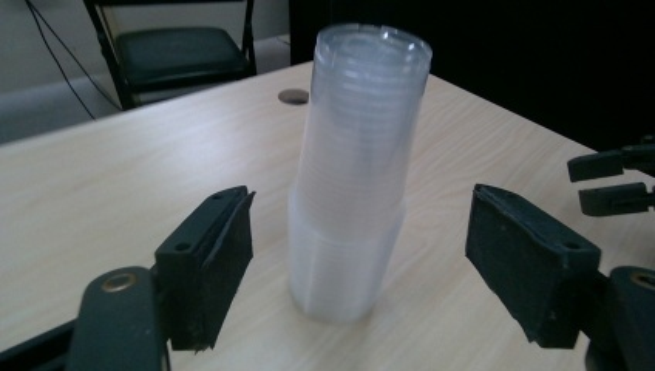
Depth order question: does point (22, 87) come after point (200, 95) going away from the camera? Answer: Yep
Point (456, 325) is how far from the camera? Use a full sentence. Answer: The photo places point (456, 325) at a depth of 9.9 in.
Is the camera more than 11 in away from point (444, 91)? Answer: Yep
